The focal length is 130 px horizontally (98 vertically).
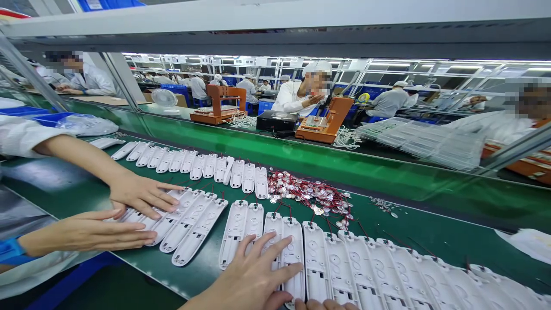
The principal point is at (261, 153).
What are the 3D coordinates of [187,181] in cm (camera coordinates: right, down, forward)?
(-21.4, 10.8, 38.4)

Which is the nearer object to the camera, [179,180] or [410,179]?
[179,180]

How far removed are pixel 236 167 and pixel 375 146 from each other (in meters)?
0.732

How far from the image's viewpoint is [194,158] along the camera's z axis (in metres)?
0.468

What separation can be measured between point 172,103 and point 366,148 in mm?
1308

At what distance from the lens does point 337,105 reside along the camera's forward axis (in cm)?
62.7

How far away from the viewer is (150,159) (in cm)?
45.1

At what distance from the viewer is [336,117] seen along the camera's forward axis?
650mm

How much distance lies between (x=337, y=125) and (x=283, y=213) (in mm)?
610

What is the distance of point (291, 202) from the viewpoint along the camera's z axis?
341mm

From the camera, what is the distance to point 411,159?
634 mm

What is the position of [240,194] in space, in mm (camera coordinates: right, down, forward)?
(-55, 145, 350)

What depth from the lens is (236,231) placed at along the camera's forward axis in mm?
264

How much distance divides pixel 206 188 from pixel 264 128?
0.622 metres

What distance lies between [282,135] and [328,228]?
1.872 ft

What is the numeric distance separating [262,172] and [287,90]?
102.3cm

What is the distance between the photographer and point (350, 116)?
3.782m

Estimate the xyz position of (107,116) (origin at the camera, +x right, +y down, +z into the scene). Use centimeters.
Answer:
(-222.8, -71.0, 191.1)

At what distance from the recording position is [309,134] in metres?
0.713
